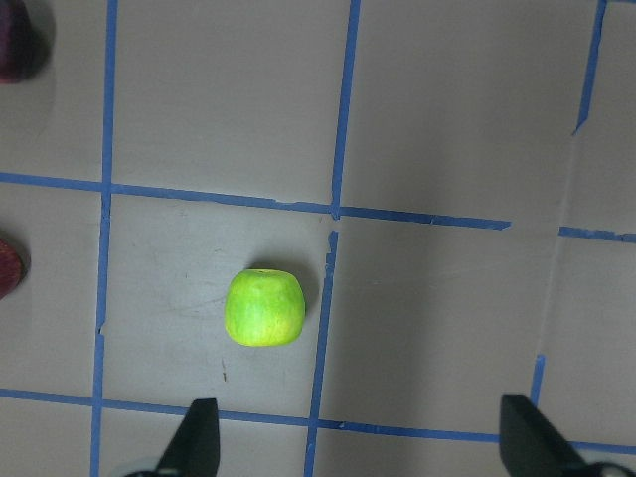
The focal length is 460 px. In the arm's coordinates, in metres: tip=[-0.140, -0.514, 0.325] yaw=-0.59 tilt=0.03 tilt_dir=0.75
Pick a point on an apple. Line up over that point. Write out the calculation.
Apple: at (265, 300)
Spot straight below the gripper: (332, 267)
Error right in the picture: about -0.065 m
Error up in the picture: about -0.020 m
Picture right, in the arm's axes = (cos(yaw), sin(yaw)) = (cos(-0.59), sin(-0.59)) = (0.831, -0.556)
Picture up, in the arm's axes = (-sin(yaw), cos(yaw)) = (0.556, 0.831)
Move = error right * picture right + error up * picture up = -0.065 * (0.831, -0.556) + (-0.020) * (0.556, 0.831) = (-0.065, 0.020) m
New position = tip + move = (-0.140, -0.514) + (-0.065, 0.020) = (-0.205, -0.494) m
Length of the move = sqrt((-0.065)^2 + 0.020^2) = 0.068 m
Lined up already (within 0.02 m)? 0.068 >= 0.02, so no
